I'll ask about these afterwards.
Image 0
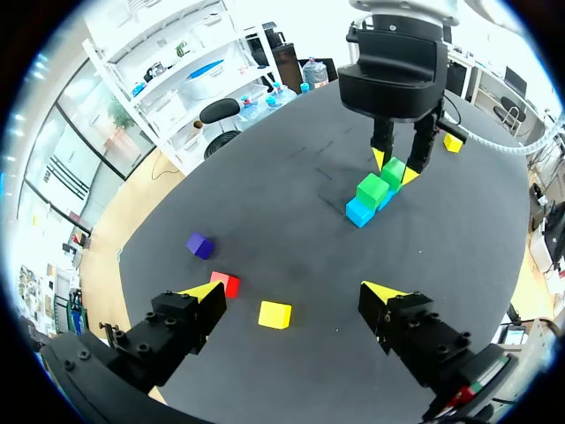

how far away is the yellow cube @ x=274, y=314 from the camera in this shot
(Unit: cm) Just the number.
19.1
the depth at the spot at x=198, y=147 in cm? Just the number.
130.9
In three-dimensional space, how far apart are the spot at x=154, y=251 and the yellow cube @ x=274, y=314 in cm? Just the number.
31.1
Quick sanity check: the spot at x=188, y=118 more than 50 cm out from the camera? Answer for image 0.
Yes.
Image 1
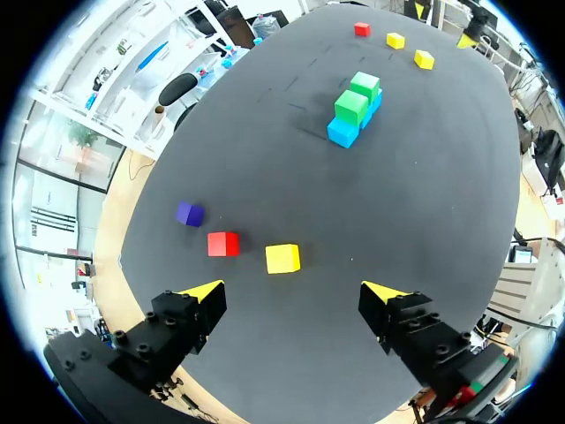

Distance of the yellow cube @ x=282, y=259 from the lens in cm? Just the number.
19.3
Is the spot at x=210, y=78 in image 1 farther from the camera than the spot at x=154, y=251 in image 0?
Yes.
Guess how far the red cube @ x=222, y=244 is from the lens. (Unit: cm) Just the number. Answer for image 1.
21.7
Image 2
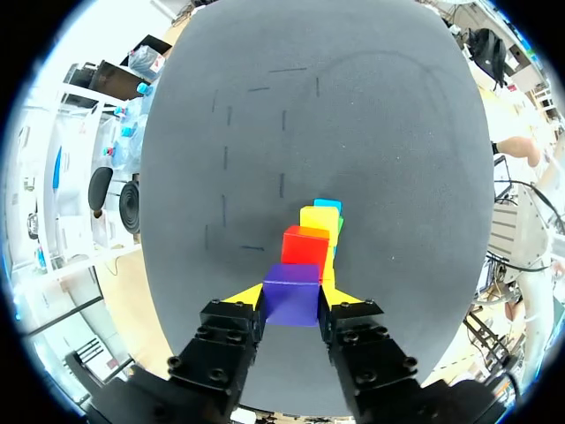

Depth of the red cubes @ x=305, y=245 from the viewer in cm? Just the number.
12.3
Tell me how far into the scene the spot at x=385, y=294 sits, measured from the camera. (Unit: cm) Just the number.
23.1
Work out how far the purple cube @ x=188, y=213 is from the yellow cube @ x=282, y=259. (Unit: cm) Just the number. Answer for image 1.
15.8
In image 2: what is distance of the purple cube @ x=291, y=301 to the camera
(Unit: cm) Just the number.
9.4
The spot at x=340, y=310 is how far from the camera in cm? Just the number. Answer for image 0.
20.3
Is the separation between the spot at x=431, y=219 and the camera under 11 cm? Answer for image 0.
No.
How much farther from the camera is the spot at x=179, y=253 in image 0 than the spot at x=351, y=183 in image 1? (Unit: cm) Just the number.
8.4
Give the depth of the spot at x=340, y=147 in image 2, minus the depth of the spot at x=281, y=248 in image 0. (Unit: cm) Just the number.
-3.9
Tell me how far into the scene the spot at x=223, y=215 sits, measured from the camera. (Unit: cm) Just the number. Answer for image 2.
25.5
